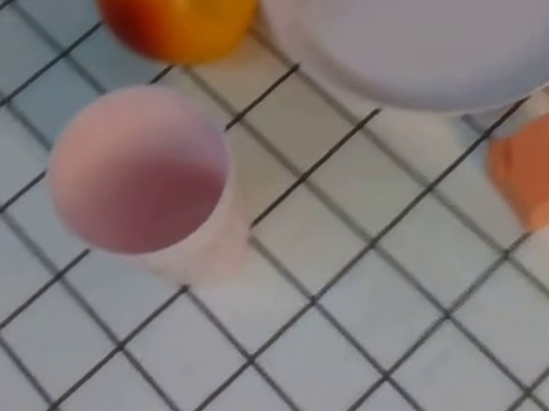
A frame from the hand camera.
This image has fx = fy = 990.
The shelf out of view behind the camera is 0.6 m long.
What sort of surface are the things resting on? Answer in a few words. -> White surface with dark grid lines
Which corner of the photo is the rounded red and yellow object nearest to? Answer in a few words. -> The top left corner
Estimate the camera's range to pixel column 298, row 263. I need it in centimeters. -> That's 45.6 centimetres.
The cup at column 147, row 178 — depth, in centimeters? -> It's 44.8 centimetres away.
Quick sanity check: pixel column 479, row 166 more than 100 centimetres out from the camera? (Y/N) -> N.
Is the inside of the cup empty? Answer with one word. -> Yes
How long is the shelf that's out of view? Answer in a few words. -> 0.6 m
What is the distance between the camera and pixel column 370, row 319, in centimeters? -> Roughly 44.2 centimetres from the viewpoint.
